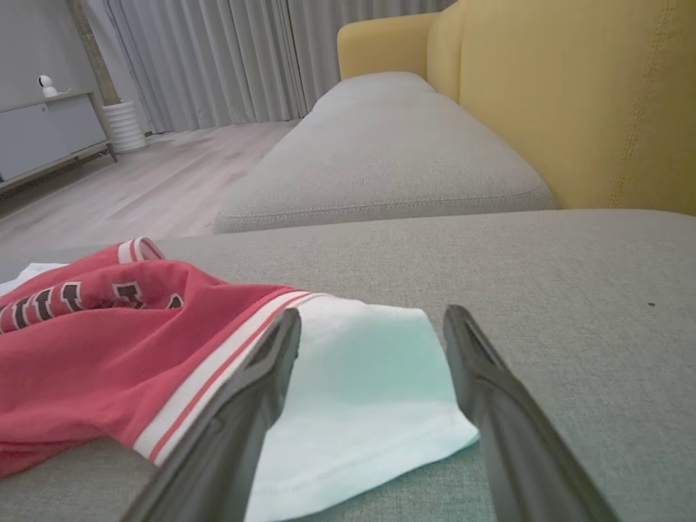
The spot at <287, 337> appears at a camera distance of 95 millimeters.
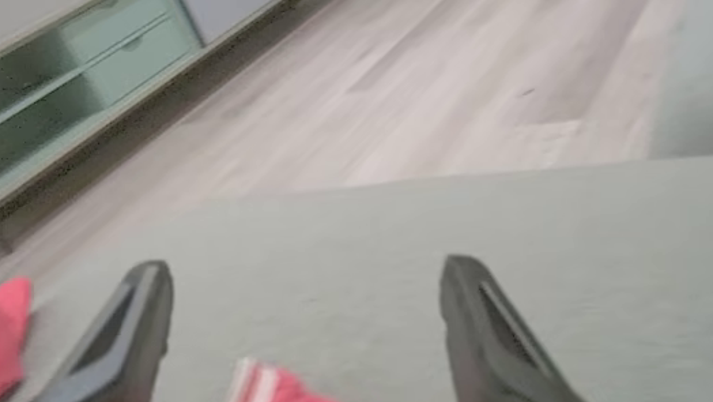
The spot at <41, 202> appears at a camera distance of 2152 millimeters.
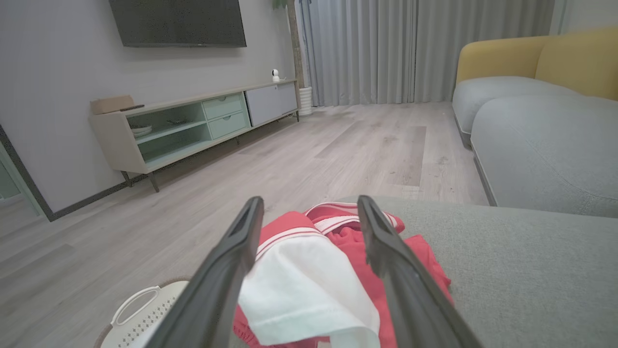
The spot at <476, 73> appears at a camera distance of 2199 millimeters.
